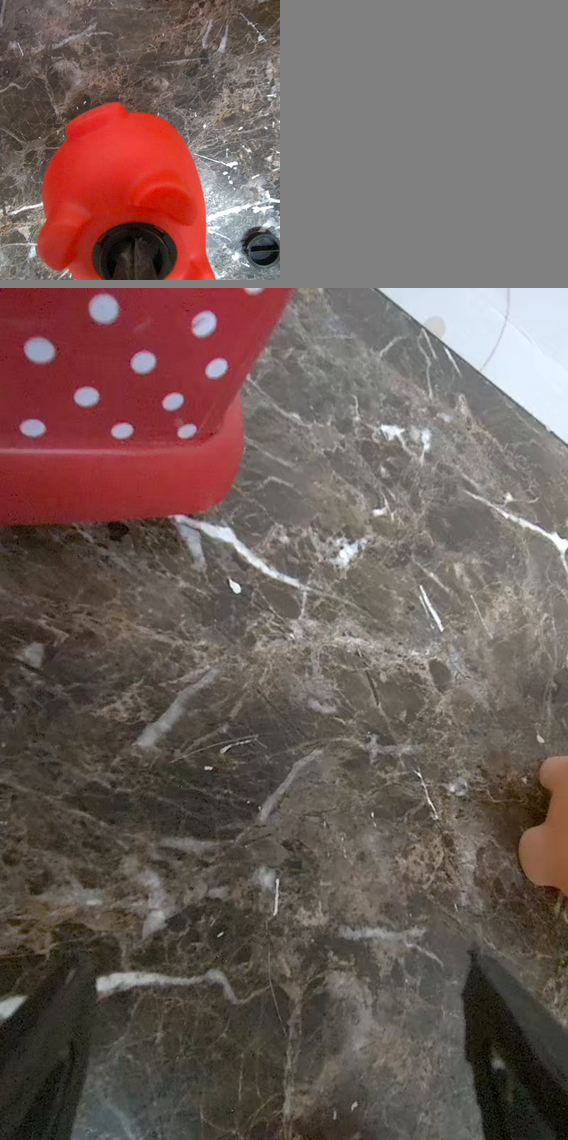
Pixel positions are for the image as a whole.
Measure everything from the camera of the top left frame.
Can you estimate how wide the loose black plug at (262, 247) actually is (centimetres)? A rough figure will do. Leave out the unit. 3
How far do you reckon the red piggy bank at (122, 182) is from the loose black plug at (262, 247) (centimetres)? A rough figure will do. Leave out the unit. 19
